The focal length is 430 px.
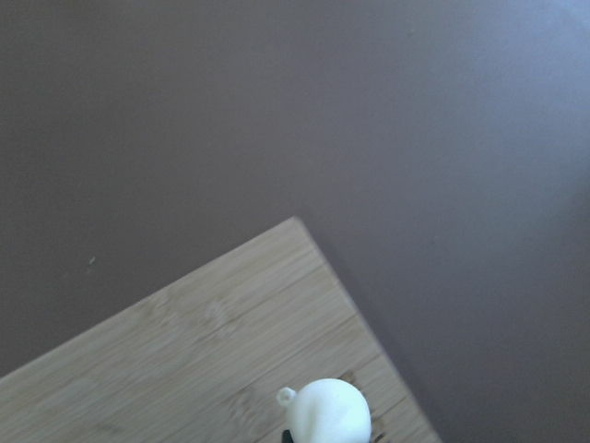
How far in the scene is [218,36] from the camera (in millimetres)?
368

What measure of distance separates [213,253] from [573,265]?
0.796ft

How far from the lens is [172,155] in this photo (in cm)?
30.9

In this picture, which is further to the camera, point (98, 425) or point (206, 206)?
point (206, 206)

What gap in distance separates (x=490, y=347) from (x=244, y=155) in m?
0.206

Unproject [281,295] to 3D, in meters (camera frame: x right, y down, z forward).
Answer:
(-0.008, 0.044, 0.261)

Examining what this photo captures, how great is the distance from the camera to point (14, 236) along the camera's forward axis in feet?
0.886

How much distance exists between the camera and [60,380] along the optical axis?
0.752 feet

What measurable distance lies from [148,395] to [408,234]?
0.187 m

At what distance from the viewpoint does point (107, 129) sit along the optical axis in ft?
1.033

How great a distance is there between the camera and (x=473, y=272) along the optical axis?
282 millimetres

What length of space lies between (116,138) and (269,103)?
0.117 m

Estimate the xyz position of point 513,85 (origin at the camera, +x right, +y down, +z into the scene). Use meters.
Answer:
(0.185, -0.118, 0.363)

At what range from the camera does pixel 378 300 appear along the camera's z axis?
26.6 centimetres

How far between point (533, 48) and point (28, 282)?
44.3 centimetres

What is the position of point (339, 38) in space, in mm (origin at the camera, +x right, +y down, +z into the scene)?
(39, -163, 377)

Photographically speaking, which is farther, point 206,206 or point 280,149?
point 280,149

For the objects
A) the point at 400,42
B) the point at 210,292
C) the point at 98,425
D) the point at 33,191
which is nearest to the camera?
the point at 98,425

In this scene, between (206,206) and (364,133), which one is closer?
(206,206)

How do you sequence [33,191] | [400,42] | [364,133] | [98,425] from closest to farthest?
[98,425], [33,191], [364,133], [400,42]

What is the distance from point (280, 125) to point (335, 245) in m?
0.107

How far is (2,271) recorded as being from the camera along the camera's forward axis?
0.259 meters

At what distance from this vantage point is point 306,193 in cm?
30.0
